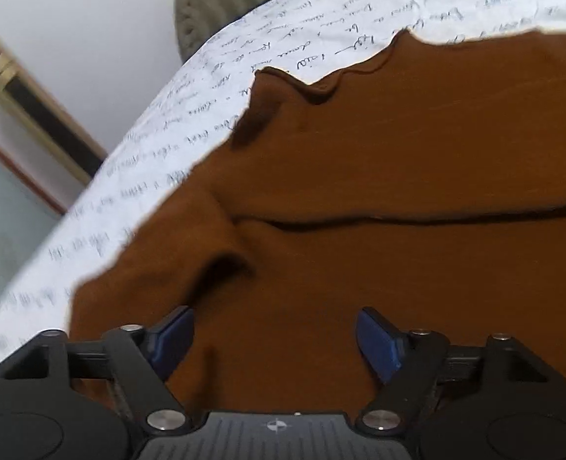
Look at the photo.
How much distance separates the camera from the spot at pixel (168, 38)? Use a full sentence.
From where the picture was taken, the spot at pixel (168, 38) is about 43.8 inches away.

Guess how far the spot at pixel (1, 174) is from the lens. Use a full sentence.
The image puts the spot at pixel (1, 174) at a depth of 39.7 inches.

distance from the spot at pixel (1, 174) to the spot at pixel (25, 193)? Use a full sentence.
The direct distance between the spot at pixel (1, 174) and the spot at pixel (25, 193) works out to 4.7 inches.

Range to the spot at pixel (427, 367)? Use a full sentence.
Judging by eye, the spot at pixel (427, 367) is 3.0 inches from the camera.

